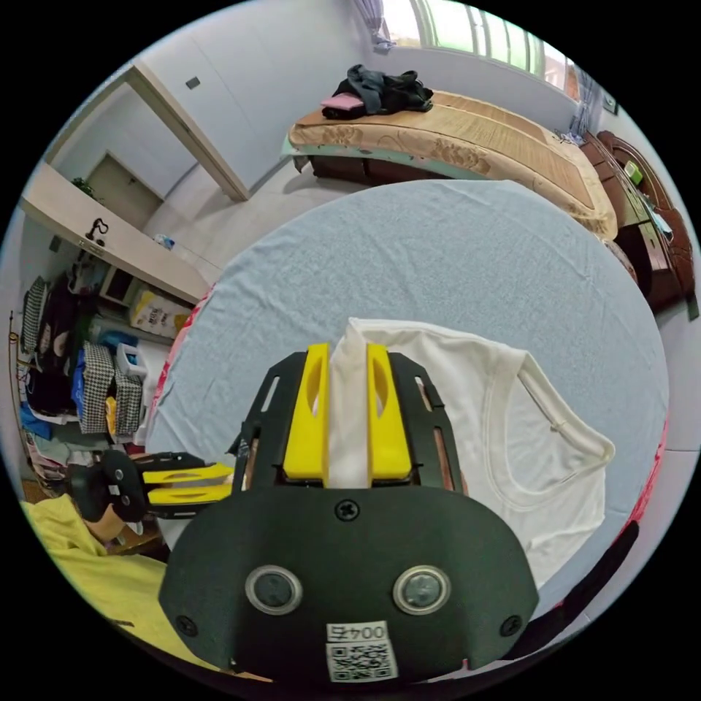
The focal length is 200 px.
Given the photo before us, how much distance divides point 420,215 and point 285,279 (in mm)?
269

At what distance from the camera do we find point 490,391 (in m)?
0.240

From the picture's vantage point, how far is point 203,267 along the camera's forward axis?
5.188 ft

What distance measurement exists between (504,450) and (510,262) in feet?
0.980

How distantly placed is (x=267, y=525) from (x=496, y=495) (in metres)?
0.318

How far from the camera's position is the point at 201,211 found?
189.1cm

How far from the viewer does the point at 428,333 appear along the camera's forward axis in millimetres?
252

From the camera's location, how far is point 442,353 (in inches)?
9.93

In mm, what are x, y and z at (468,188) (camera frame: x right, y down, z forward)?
(245, -355, 300)

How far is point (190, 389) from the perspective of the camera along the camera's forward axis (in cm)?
33.2

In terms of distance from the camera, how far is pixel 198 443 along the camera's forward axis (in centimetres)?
31.0

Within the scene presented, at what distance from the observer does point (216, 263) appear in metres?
1.536

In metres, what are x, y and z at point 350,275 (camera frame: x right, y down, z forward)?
(-0.001, -0.129, 0.310)

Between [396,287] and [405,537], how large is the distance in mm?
300

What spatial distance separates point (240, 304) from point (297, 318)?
0.426 feet

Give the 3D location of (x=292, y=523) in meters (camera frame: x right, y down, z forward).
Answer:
(-0.016, 0.044, 0.042)

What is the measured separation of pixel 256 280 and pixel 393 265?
0.247 meters

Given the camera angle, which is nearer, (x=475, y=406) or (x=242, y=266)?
(x=475, y=406)

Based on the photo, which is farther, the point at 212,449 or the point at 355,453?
the point at 212,449

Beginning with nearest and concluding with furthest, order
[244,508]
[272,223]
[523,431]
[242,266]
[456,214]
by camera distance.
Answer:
[244,508] → [523,431] → [456,214] → [242,266] → [272,223]

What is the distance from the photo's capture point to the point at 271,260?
34.6cm

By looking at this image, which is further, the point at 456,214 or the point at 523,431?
the point at 456,214

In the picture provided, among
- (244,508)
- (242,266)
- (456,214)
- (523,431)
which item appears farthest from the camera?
(242,266)
